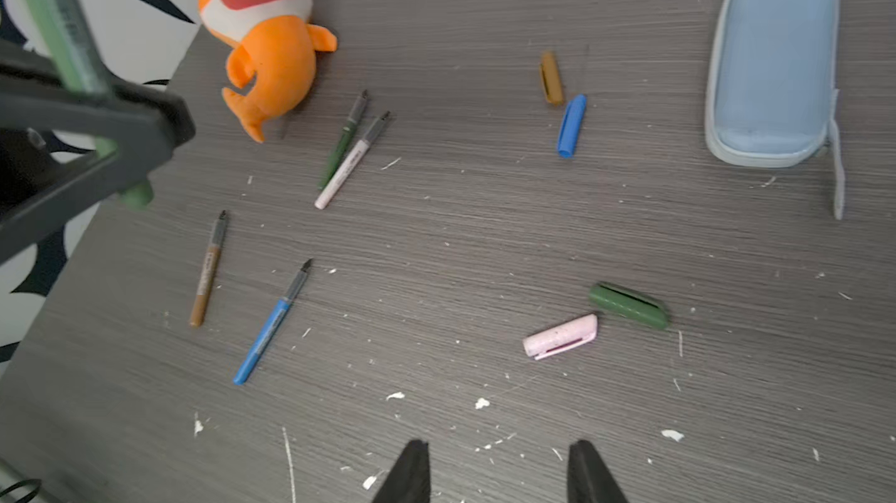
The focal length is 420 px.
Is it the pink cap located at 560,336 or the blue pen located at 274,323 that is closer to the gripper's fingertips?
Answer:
pink cap
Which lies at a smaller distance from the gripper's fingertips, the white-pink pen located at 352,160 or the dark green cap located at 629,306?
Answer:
dark green cap
